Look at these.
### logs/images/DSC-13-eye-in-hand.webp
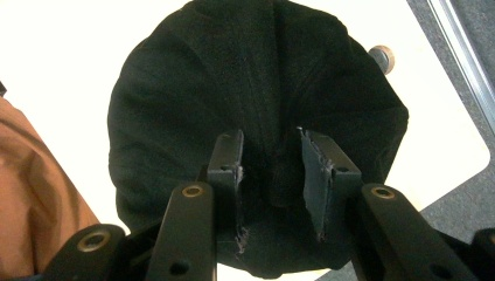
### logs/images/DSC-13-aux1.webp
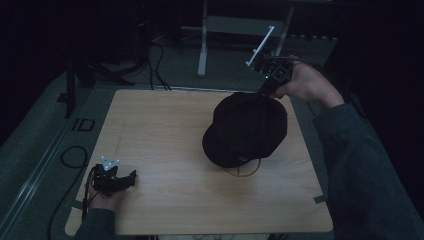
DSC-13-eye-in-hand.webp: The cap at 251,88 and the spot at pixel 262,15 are 0.041 metres apart.
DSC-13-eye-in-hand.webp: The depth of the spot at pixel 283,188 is 0.111 metres.
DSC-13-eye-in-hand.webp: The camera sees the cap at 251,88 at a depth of 0.123 metres.
